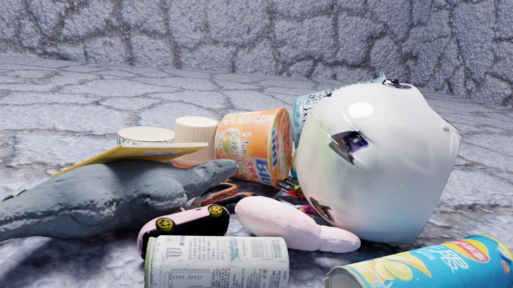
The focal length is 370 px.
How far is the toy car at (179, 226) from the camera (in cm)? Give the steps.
Edge pixels: (137, 242), (229, 215)
True size ≈ 11.9 cm
Size in the image = √((229 − 137)² + (242 − 215)²) = 96 px
Depth = focal length × true size ÷ size in the image = 370 × 11.9 ÷ 96 = 45.9 cm
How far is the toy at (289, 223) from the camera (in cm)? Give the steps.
Edge pixels: (235, 205), (355, 250)
True size ≈ 16.2 cm
Size in the image = √((355 − 235)² + (250 − 205)²) = 128 px
Depth = focal length × true size ÷ size in the image = 370 × 16.2 ÷ 128 = 46.8 cm
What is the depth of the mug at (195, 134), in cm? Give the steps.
Edge pixels: (189, 116), (189, 168)
True size ≈ 9.9 cm
Size in the image = 168 − 116 = 52 px
Depth = focal length × true size ÷ size in the image = 370 × 9.9 ÷ 52 = 70.4 cm
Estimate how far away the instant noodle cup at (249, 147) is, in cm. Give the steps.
Edge pixels: (275, 109), (275, 187)
True size ≈ 14.8 cm
Size in the image = 187 − 109 = 78 px
Depth = focal length × true size ÷ size in the image = 370 × 14.8 ÷ 78 = 70.2 cm
